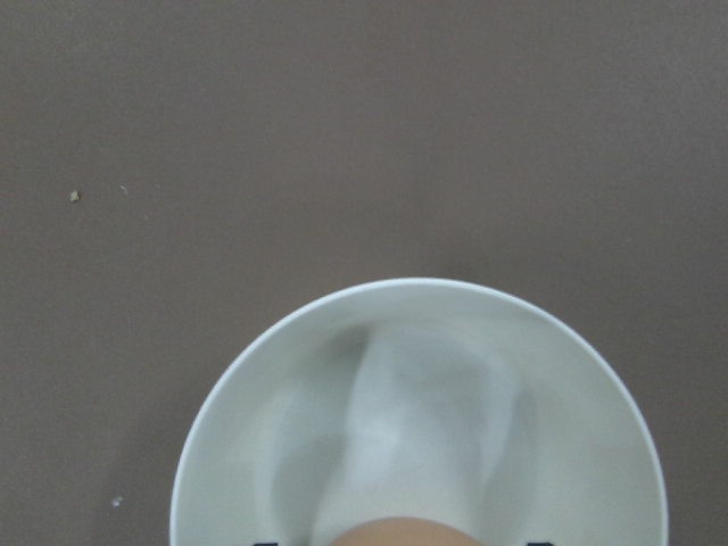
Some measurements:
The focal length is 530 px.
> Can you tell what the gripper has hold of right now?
No, the photo doesn't clearly show whether the gripper is holding or touching anything.
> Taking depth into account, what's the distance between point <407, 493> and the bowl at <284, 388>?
approx. 5.3 cm
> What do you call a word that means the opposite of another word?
An antonym
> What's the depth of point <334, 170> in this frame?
approx. 18.0 cm
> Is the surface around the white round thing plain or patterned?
Plain, with a few specks
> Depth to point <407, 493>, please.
approx. 17.3 cm
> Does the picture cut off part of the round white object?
Yes, its lower part runs out of the picture.
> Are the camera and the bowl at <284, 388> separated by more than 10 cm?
yep
